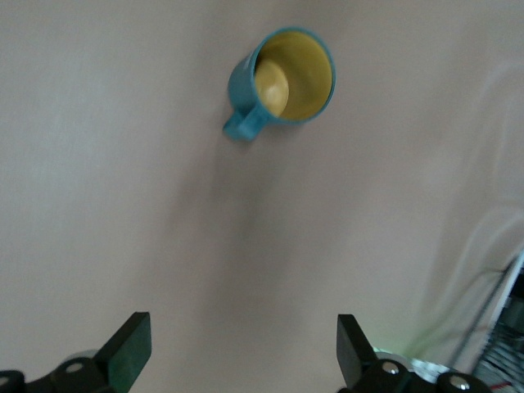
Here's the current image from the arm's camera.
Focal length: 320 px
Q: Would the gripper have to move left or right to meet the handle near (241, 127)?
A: left
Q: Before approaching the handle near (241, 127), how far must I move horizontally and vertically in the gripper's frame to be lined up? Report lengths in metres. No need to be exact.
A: left 0.01m, up 0.12m
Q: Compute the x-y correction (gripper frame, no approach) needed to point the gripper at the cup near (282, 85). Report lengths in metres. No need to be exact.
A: right 0.03m, up 0.18m
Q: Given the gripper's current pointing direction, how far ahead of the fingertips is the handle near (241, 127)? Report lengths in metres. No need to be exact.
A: approximately 0.16m
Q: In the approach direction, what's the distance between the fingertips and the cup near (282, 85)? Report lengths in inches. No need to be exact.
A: approximately 9in
